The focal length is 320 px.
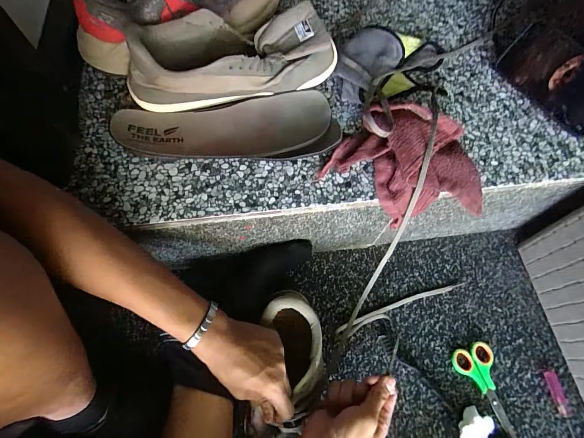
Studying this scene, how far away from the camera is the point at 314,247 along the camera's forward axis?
1.743 ft

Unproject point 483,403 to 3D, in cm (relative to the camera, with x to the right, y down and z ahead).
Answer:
(28.1, 27.0, 47.0)

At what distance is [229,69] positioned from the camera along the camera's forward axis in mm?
385

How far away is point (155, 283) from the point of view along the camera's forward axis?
337mm

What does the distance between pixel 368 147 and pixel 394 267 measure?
0.24 m

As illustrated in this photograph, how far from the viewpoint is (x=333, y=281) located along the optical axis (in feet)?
1.77

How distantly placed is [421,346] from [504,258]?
222 mm

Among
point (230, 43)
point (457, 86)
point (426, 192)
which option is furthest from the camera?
point (457, 86)

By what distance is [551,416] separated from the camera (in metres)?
0.47

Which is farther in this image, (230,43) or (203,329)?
(230,43)

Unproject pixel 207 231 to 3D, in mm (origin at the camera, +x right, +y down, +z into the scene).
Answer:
(-109, 16, 415)

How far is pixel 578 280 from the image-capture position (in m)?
0.45

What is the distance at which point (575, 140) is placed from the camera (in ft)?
1.47

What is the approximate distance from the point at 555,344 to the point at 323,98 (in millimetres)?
527

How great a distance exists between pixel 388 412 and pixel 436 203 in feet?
0.90

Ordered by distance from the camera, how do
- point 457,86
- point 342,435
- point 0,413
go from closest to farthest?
point 0,413
point 342,435
point 457,86

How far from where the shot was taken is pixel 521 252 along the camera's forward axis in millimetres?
558

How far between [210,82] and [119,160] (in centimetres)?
15.3

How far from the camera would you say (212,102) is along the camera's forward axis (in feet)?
1.45

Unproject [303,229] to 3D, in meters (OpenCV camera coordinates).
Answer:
(0.016, 0.015, 0.455)

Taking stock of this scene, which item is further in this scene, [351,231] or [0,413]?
[351,231]

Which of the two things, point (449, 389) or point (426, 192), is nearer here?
point (426, 192)

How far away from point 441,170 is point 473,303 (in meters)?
0.26
